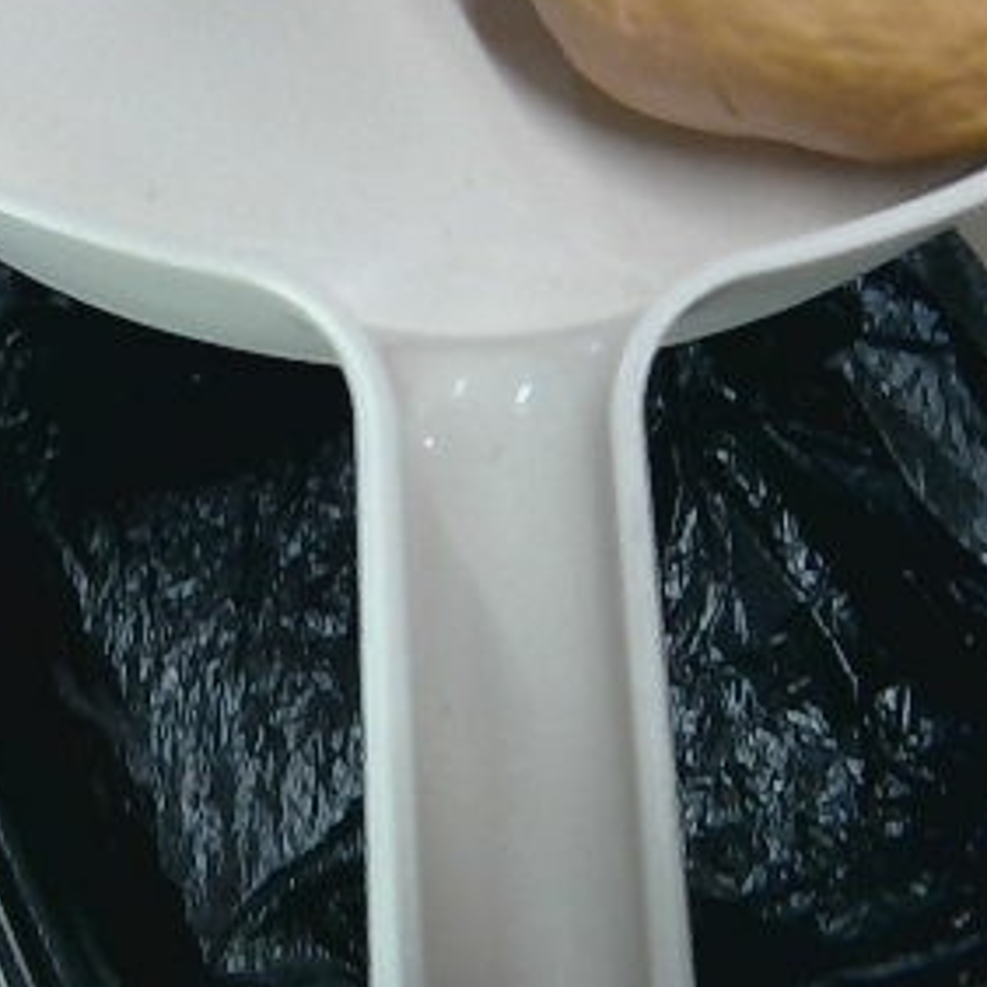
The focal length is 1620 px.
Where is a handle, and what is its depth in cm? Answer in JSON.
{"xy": [523, 841], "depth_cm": 15.4}
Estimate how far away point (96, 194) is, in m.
0.221
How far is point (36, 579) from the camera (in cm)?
34.1
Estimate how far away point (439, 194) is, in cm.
22.8
